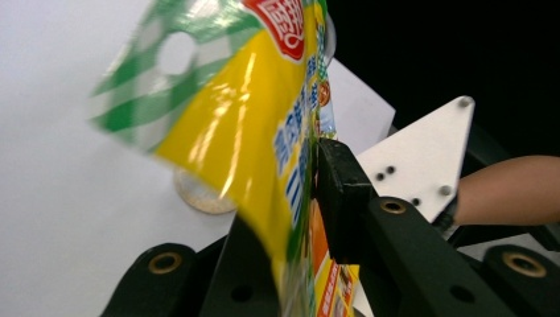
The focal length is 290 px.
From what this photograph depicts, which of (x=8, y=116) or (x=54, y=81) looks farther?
(x=54, y=81)

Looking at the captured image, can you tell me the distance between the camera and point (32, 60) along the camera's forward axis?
27.2 cm

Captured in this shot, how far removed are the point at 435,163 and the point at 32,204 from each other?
0.941 feet

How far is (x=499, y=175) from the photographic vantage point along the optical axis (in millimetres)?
314

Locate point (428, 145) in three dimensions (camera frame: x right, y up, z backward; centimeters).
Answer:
(8.3, 0.7, -15.9)

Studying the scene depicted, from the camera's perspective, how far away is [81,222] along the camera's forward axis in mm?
230

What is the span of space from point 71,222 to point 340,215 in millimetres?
239

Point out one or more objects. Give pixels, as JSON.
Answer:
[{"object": "foil", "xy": [264, 132]}]

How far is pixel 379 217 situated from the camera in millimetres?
69

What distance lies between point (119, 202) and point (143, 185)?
25mm

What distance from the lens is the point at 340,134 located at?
1.432ft

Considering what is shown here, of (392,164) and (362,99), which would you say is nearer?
(392,164)

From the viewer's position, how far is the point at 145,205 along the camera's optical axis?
0.259 metres

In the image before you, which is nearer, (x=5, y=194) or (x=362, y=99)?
(x=5, y=194)

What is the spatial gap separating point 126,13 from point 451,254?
0.421 m

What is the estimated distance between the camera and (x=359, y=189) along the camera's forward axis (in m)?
0.075

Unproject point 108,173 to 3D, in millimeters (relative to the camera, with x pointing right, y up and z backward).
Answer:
(-154, -14, -257)

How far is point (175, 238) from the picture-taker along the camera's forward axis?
258mm
